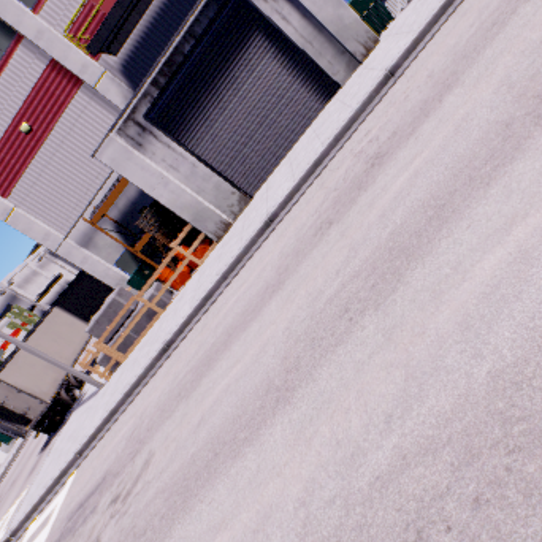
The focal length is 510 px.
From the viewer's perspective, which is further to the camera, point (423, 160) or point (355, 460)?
point (423, 160)

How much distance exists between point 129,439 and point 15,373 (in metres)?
16.3

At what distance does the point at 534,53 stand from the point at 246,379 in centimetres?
672

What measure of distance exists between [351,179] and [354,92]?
547 centimetres

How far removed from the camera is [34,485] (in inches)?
826

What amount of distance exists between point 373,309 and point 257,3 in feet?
44.7

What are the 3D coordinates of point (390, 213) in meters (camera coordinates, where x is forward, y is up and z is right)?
(7.77, 0.89, 1.91)

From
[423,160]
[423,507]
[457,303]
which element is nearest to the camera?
[423,507]

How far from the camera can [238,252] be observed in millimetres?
14802

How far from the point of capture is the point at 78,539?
1166 cm

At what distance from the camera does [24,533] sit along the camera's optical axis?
17.9m

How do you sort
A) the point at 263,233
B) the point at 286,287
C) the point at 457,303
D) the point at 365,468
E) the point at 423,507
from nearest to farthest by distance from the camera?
the point at 423,507 < the point at 365,468 < the point at 457,303 < the point at 286,287 < the point at 263,233

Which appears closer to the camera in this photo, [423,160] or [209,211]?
[423,160]

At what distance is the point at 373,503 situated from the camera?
4161 millimetres

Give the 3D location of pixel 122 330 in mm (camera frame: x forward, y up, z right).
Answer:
(20881, -2384, -5532)

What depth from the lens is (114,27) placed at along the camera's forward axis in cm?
2148

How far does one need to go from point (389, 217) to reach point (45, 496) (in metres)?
16.1

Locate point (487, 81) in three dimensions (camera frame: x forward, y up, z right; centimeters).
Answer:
(767, 297, 342)

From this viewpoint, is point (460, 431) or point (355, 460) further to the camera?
point (355, 460)

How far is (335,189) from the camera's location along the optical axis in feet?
37.3

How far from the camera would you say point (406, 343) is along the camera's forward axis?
5.20 metres

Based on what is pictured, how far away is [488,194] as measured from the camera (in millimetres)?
5588

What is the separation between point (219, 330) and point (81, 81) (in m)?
17.6
